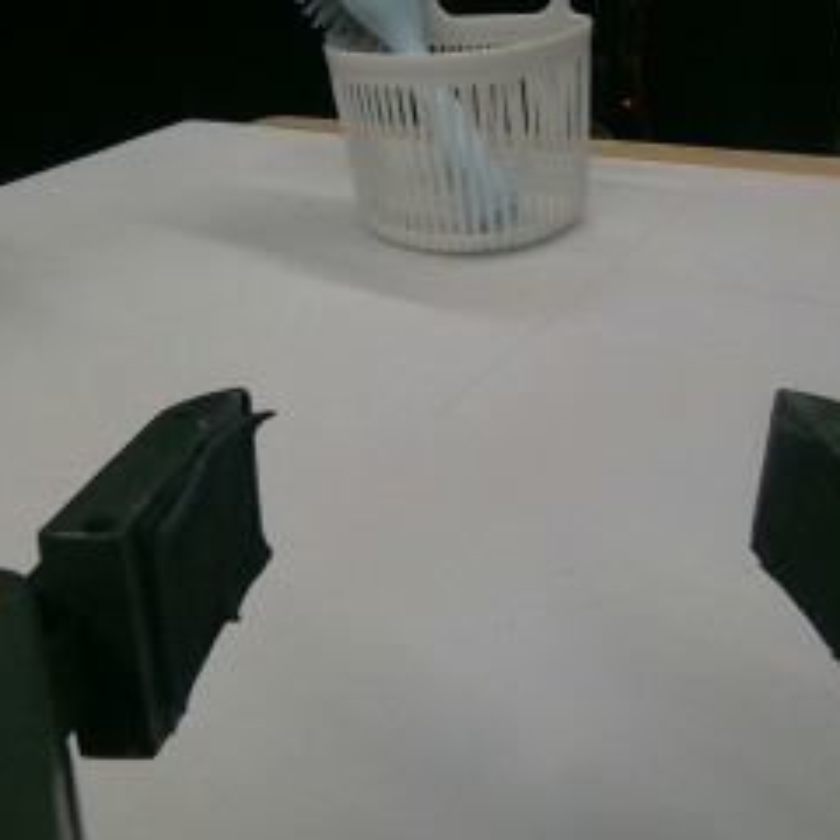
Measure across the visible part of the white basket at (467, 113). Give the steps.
True size ≈ 11.6 cm
Opposite edges: (344, 126), (586, 126)
Apparent size = 586 - 344 = 242 px
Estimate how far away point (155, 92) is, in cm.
109.4
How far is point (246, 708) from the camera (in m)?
0.176
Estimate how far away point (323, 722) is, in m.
0.171
